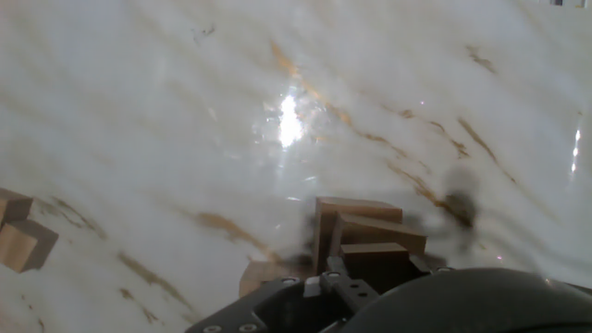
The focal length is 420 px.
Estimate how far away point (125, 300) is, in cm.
35.6
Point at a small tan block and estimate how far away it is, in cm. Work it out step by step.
Pixel: (28, 240)
Opposite edges: (10, 267), (36, 222)
Size in the image = √((36 - 10)² + (267 - 222)²) = 52 px
True size ≈ 4.0 cm
Distance from the camera = focal length × true size / size in the image = 420 × 4.0 / 52 = 32.3 cm
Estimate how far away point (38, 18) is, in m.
0.355
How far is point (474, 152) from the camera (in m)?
0.358
